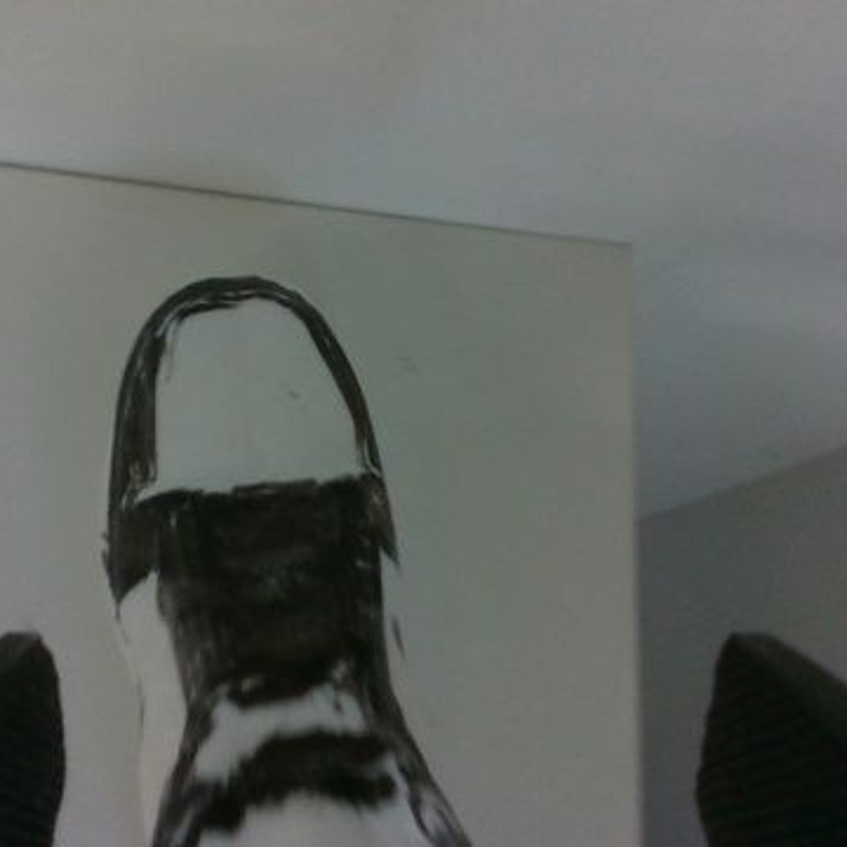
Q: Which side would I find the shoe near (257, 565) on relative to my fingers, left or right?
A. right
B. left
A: B.
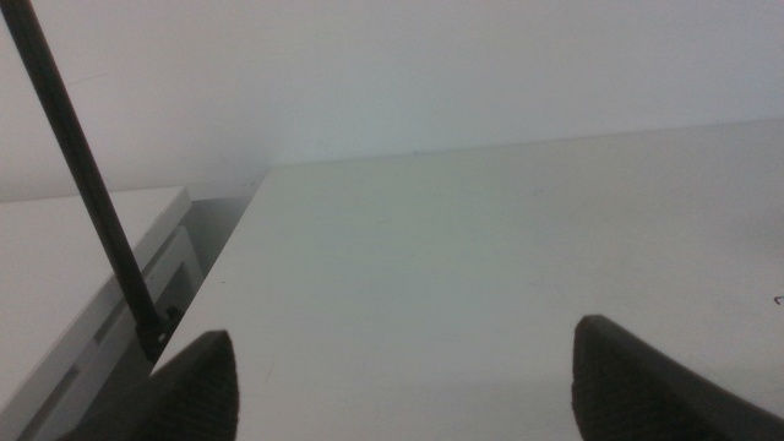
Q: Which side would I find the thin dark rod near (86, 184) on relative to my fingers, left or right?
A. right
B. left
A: B.
